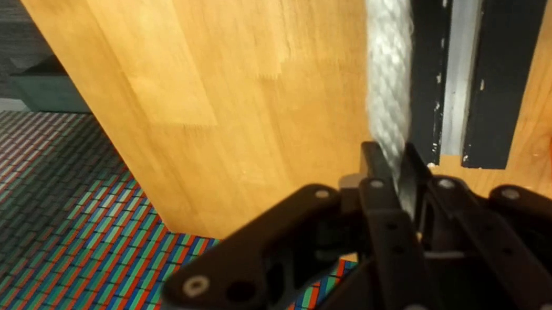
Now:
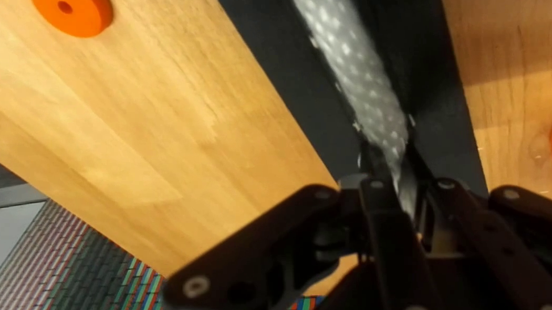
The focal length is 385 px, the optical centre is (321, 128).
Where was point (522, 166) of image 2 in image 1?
[521, 160]
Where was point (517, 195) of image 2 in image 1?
on the gripper
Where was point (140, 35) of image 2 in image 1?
out of view
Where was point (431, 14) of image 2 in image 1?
[540, 4]
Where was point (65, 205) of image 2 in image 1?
[92, 107]
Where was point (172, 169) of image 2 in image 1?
[222, 95]
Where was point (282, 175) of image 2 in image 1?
[320, 124]
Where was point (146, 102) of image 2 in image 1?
[233, 25]
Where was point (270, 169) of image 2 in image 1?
[311, 116]
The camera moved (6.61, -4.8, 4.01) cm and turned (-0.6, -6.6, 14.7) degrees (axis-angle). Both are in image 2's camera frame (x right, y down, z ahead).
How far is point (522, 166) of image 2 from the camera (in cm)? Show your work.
Same point in image 1: (521, 160)
Lens distortion: small
Without the rotation = (521, 160) rotated by (0.6, 6.6, -14.7) degrees = (582, 97)
Parallax in y = 97 - 166 = -69 px
Pixels from centre = 97 - 128 = -31 px
Depth = (focal length * move down - pixels from centre * move ahead) / parallax = (385 * (-4.8) - (-31) * 4.01) / (-69) = (-1848 - (-124.31)) / (-69) = -1723.69 / (-69) = 25.0 cm
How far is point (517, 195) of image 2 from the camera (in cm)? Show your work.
Same point in image 1: it moves with the camera, so can't triangulate
Depth ~ 11.9 cm
